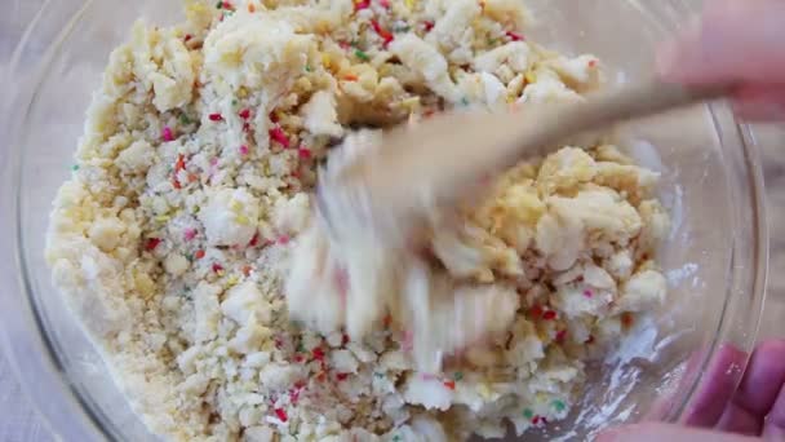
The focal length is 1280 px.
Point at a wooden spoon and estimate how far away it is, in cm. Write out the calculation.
Pixel: (497, 142)
Endpoints: (319, 189), (726, 88)
Span in the image = sqrt((726 - 319)**2 + (189 - 88)**2) = 419 px
Real span ~ 14.5 cm
Depth = focal length * real span / span in the image = 1280 * 14.5 / 419 = 44.3 cm
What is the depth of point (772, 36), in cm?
45.6
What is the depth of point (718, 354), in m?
0.53
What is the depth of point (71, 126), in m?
0.54
